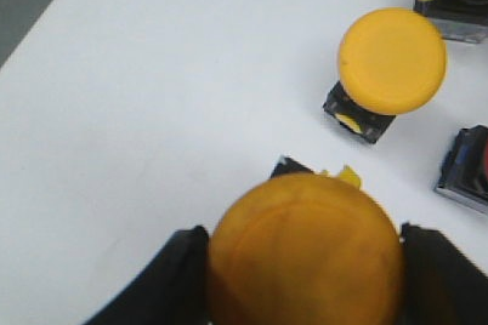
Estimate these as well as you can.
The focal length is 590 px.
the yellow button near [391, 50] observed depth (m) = 0.208
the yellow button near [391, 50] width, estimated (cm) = 3.7
